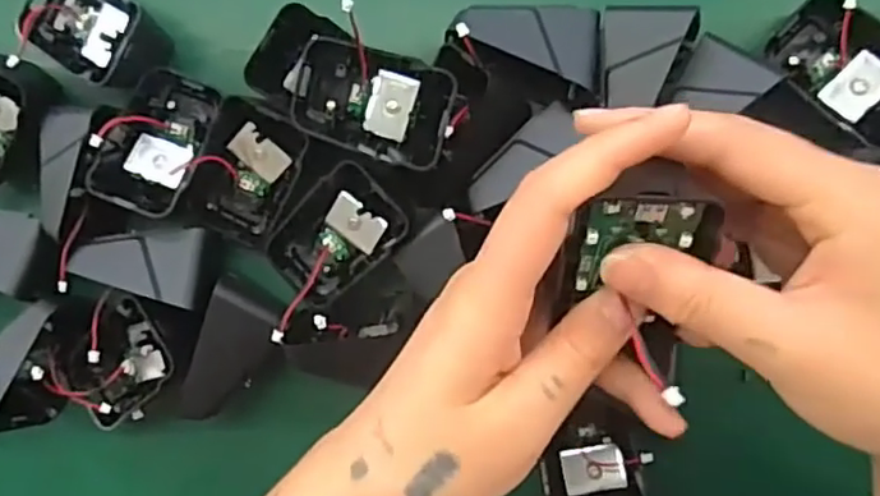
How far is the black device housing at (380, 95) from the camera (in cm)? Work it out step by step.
Endpoints: (287, 77), (448, 131)
True size ~ 7.4 cm
Size in pixels = sqrt((448 - 287)**2 + (131 - 77)**2) = 170 px
Focal length ~ 770 px
Distance from the camera = focal length * true size / size in pixels = 770 * 7.4 / 170 = 33.5 cm
